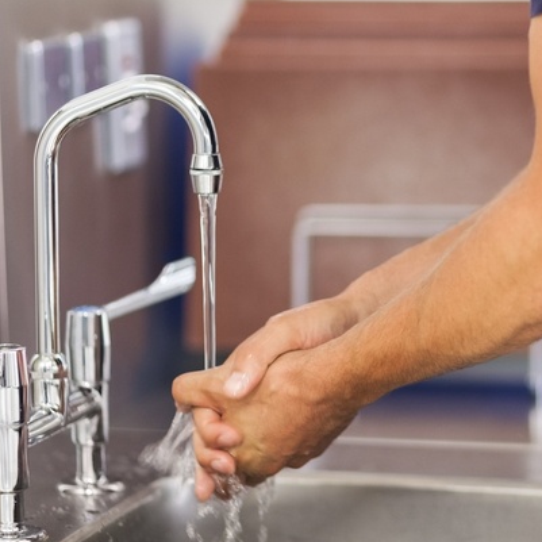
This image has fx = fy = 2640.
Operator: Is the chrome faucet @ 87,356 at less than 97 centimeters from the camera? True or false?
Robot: False
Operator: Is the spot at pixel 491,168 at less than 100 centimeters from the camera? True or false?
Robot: False
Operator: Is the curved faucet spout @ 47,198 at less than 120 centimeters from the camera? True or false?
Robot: False
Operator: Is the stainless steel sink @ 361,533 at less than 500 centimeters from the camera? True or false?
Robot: True
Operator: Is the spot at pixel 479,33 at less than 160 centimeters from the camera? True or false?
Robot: False
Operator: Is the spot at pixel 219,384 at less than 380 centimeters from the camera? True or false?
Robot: True
